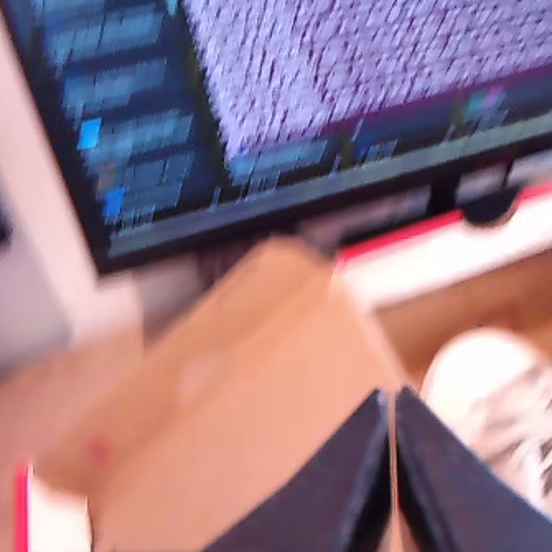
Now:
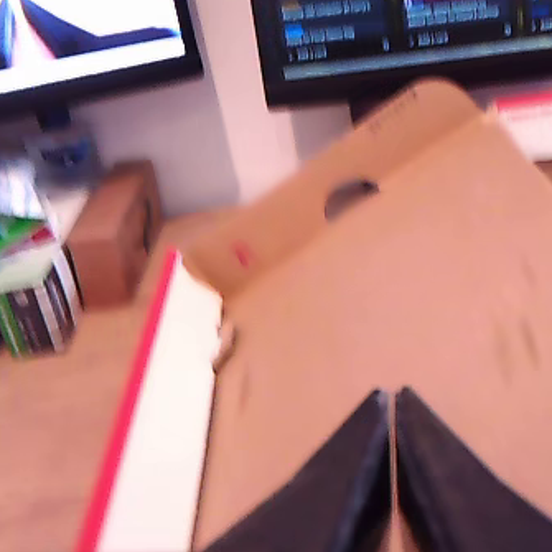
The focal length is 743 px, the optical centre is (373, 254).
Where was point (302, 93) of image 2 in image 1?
[132, 261]
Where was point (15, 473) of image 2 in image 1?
out of view
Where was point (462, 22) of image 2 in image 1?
[288, 165]
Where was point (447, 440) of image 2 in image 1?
on the gripper
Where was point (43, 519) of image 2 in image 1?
out of view
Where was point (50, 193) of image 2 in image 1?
out of view
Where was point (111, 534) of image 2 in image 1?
out of view
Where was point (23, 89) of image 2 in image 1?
out of view
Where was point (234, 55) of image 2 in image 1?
[40, 201]
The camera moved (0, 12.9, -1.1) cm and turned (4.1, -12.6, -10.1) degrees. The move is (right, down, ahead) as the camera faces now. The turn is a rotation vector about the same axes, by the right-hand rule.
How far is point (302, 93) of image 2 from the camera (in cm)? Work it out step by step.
Match in image 1: (132, 261)
Lens distortion: small
Without the rotation = (132, 261) rotated by (-4.1, 12.6, 10.1) degrees = (300, 286)
Disparity in y = 286 - 93 = 193 px
Pixels from centre = 286 - 254 = 32 px
Depth = (focal length * move down - pixels from centre * move ahead) / disparity = (743 * 12.9 - 32 * (-1.1)) / 193 = (9584.7 - (-35.2)) / 193 = 9619.9 / 193 = 49.8 cm
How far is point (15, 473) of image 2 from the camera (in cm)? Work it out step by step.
Match in image 1: out of view, so can't triangulate
Estimated depth ~ 35.7 cm
